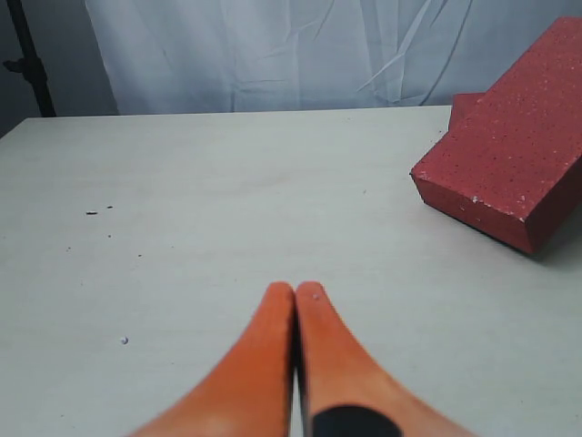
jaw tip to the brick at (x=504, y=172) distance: 32.4 cm
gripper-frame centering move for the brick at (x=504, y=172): 18.1 cm right, 4.2 cm down
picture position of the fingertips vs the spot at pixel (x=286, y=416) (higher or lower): higher
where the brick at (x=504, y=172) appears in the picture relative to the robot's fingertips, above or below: above
